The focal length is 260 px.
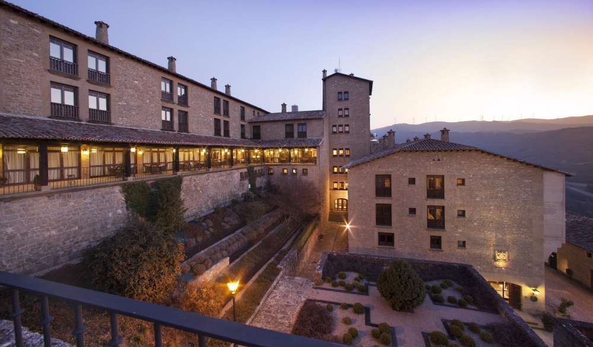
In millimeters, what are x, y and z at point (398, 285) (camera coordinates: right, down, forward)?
(4995, 5475, 12695)

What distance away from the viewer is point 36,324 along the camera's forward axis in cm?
774

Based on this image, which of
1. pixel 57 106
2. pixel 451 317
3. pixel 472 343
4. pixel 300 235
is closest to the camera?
pixel 472 343

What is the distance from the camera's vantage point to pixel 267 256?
18.8 metres

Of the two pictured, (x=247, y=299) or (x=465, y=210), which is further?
(x=465, y=210)

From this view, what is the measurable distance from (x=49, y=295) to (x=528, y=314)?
1042 inches

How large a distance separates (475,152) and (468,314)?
36.4 ft

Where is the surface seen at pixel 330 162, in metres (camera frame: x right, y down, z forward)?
(4.67, -1.54, 35.41)

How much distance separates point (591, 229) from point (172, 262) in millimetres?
34328

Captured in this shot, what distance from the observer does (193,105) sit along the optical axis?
1028 inches

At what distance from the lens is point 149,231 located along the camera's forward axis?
37.7 ft

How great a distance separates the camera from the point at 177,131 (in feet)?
78.4

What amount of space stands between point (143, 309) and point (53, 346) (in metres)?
2.27

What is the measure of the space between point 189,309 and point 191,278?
2.41 metres

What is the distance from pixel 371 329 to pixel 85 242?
14.7 meters

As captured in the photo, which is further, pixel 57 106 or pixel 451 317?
pixel 57 106

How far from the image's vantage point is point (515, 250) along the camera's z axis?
60.3ft

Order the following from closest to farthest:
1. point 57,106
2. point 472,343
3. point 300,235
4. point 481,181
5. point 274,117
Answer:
1. point 472,343
2. point 57,106
3. point 481,181
4. point 300,235
5. point 274,117

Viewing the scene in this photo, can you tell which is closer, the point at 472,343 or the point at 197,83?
the point at 472,343

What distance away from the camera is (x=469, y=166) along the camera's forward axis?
1875cm

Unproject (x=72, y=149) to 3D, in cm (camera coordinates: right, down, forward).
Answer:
(-1409, -149, 1627)

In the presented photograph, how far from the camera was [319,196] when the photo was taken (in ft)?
95.7

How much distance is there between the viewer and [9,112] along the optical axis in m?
13.0
